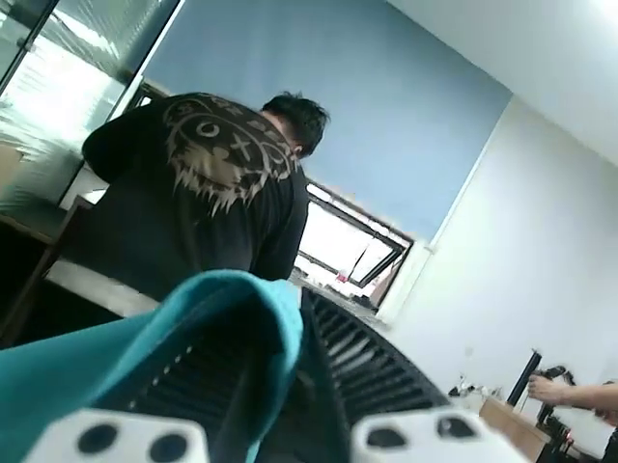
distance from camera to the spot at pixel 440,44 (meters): 2.46
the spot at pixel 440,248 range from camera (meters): 2.53
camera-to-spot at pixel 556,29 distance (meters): 2.09
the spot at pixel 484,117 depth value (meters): 2.54
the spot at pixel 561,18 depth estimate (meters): 2.02
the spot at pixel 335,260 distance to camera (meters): 2.42
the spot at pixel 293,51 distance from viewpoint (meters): 2.29
